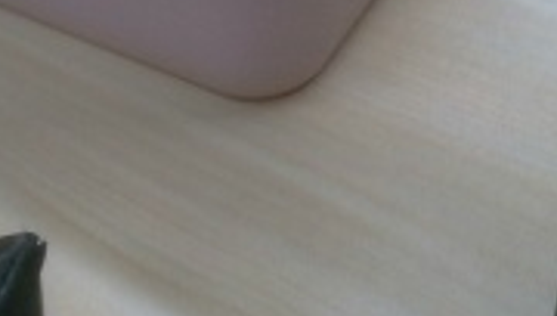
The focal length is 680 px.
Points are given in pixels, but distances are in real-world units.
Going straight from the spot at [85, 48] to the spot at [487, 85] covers 0.11 m.
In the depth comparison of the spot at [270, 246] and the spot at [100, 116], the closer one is the spot at [270, 246].
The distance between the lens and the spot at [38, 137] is 0.17 m.
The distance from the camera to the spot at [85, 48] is 0.19 m.
